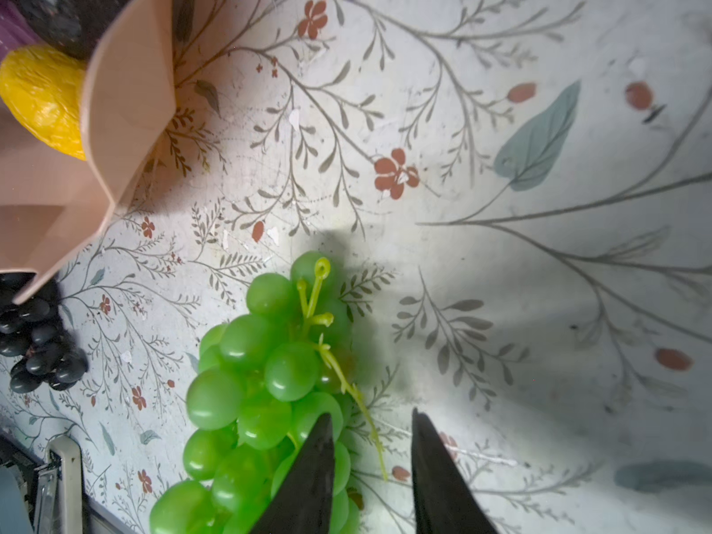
Operator: Of the gripper's right or left sides in the wrist camera view, which one lacks the lemon located at <40, 76>?
Robot: Right
Operator: Suppose someone pokes the fruit bowl located at <49, 197> so it slides right in the picture; does it go toward the centre or away from the centre of the frame?
Robot: Toward the centre
Operator: Shifting the gripper to the camera's left: is that moving closer to the lemon located at <40, 76>?
Robot: Yes
